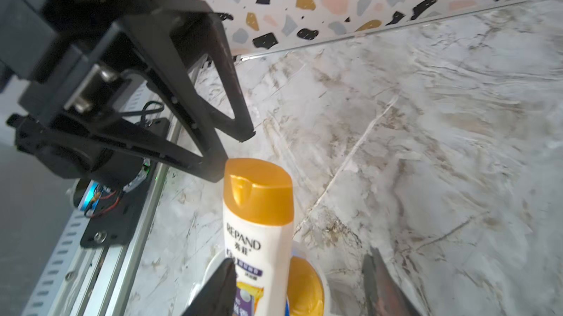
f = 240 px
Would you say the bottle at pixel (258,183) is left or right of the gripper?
Left, that's it.
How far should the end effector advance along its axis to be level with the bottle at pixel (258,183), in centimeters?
Roughly 2.4 centimeters.
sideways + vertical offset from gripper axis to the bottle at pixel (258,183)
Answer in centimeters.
The gripper should go 1.9 centimeters left and 2.1 centimeters up.
